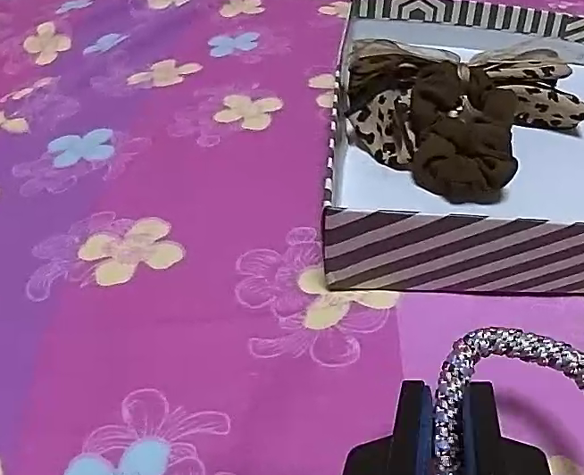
What distance separates pixel column 174, row 37 from pixel column 183, row 207, in centimetres?
19.1 cm
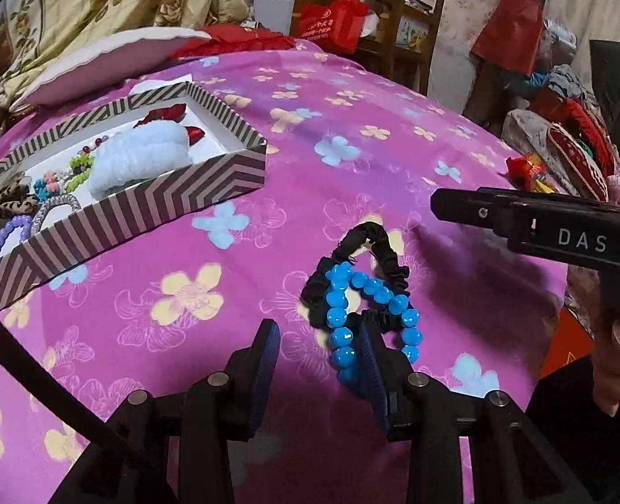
What distance separates pixel column 357, row 200 from pixel column 509, row 121, in centimetres?
98.1 cm
